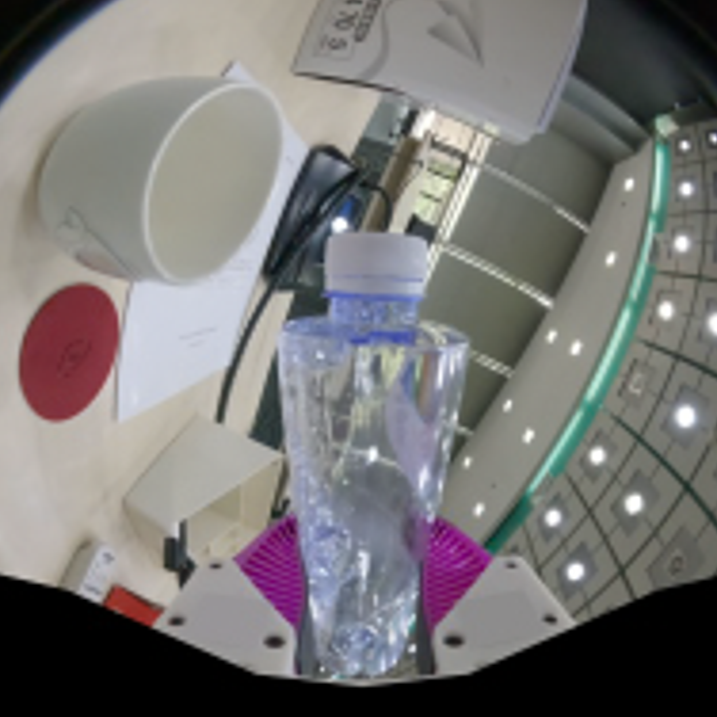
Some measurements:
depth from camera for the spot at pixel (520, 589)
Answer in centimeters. 7.1
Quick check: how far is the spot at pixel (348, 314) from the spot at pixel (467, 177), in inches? 199.1
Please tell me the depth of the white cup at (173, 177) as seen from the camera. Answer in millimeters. 95
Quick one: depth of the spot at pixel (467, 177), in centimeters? 412.3
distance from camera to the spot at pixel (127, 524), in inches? 10.3
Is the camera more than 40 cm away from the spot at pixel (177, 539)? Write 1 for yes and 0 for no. 0
